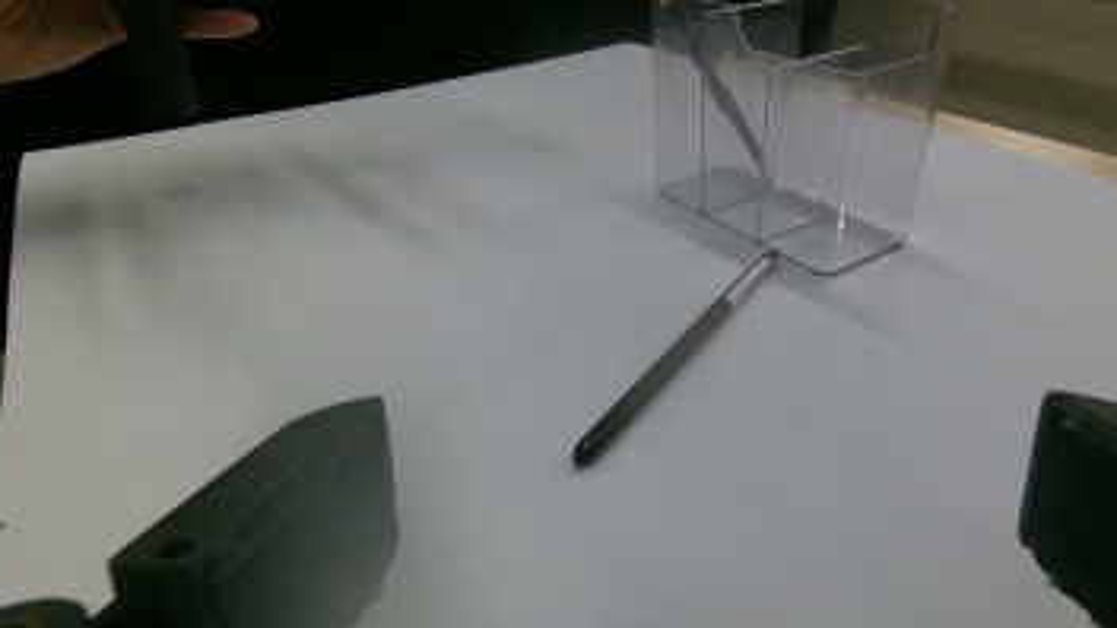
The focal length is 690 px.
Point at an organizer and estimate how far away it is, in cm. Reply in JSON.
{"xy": [794, 96], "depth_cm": 27.0}
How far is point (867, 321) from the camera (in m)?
0.270
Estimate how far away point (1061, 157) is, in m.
0.454
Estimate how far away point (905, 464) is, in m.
0.208
